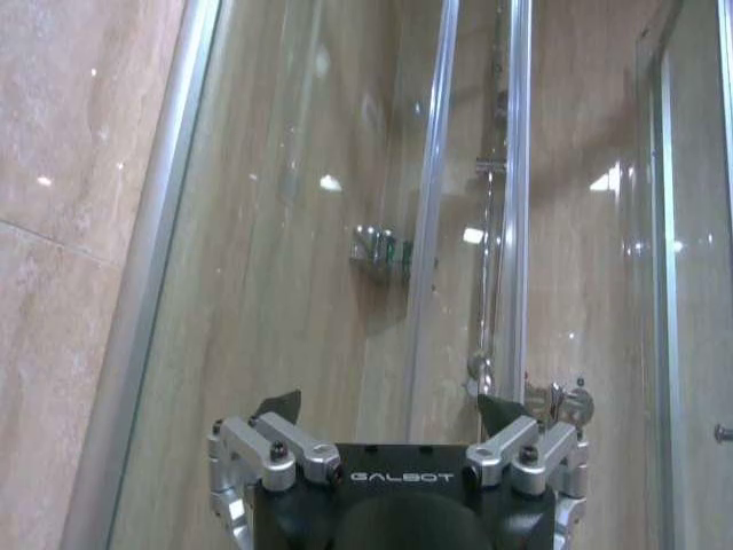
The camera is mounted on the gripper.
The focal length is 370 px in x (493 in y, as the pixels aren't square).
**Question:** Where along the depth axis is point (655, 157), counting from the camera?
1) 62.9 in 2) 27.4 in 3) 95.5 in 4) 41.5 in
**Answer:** 4)

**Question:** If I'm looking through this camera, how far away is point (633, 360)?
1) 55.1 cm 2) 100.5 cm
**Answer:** 2)

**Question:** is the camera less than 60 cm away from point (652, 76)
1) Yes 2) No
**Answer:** 2)

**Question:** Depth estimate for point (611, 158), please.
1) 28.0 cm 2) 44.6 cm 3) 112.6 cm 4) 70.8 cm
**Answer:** 3)

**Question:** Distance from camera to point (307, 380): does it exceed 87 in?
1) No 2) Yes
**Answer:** 1)

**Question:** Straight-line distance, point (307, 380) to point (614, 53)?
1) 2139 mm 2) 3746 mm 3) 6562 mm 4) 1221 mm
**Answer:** 4)

